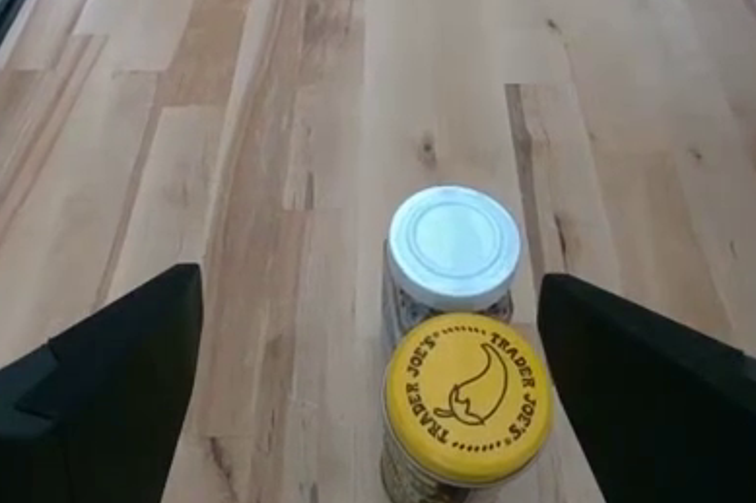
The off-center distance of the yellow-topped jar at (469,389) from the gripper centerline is 0.034 meters to the right.
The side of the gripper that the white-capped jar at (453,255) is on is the right.
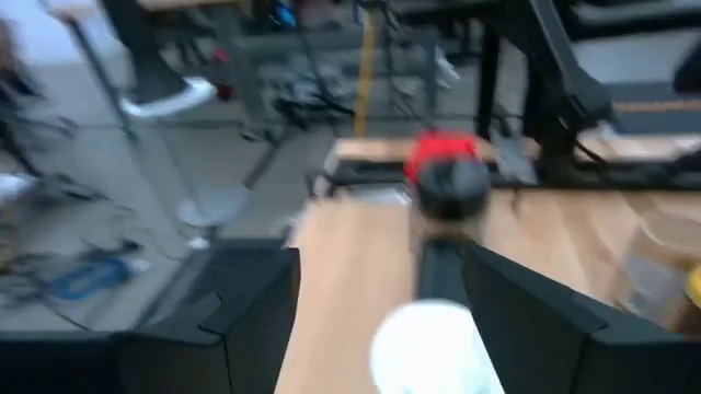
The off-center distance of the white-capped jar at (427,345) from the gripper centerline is 0.015 meters to the right.
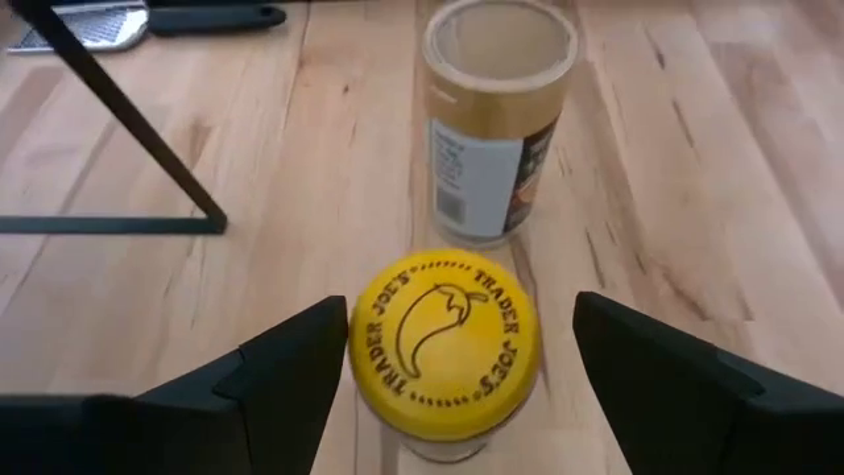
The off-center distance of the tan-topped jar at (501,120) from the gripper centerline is 0.018 meters to the right.
